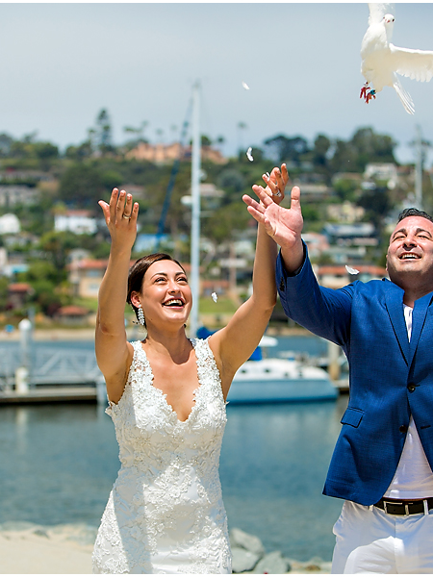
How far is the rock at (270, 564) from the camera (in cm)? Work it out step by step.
Opposite edges: (253, 569), (290, 569)
Actual size ≈ 37.2 cm
Apparent size = 290 − 253 = 37 px
Focal length ≈ 820 px
Depth = focal length × actual size ÷ apparent size = 820 × 37.2 ÷ 37 = 824.4 cm
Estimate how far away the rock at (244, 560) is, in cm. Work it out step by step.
Opposite edges: (231, 555), (261, 555)
Actual size ≈ 30.8 cm
Apparent size = 261 − 231 = 30 px
Depth = focal length × actual size ÷ apparent size = 820 × 30.8 ÷ 30 = 841.9 cm
